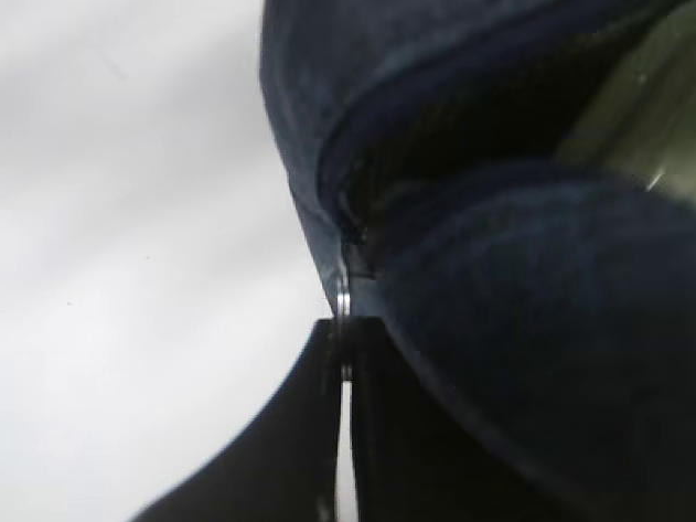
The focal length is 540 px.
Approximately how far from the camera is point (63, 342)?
239 millimetres

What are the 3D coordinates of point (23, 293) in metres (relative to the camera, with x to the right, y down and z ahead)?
(-0.150, 0.015, 0.254)

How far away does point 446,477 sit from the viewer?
6.6 cm

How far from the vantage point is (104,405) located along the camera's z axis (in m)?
0.224

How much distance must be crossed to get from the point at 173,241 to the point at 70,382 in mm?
74

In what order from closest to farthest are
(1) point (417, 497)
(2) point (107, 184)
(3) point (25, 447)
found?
(1) point (417, 497), (3) point (25, 447), (2) point (107, 184)

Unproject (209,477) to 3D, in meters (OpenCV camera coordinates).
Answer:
(-0.017, 0.026, 0.066)

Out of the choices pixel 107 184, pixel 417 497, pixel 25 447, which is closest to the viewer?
pixel 417 497

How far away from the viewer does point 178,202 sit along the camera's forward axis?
0.885 feet

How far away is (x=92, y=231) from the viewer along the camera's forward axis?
0.267m

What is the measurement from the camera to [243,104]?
0.976 ft

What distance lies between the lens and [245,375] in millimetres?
223

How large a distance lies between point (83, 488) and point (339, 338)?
0.158 metres

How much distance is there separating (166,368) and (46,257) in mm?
89

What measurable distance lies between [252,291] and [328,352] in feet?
0.482

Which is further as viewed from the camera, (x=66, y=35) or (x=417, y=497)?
(x=66, y=35)

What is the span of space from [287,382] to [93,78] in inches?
11.75

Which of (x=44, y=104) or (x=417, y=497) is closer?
(x=417, y=497)

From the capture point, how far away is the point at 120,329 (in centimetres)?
23.9

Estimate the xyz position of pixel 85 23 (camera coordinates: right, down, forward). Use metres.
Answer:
(-0.169, -0.153, 0.347)

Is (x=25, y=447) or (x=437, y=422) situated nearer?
(x=437, y=422)

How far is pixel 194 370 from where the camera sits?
227 millimetres
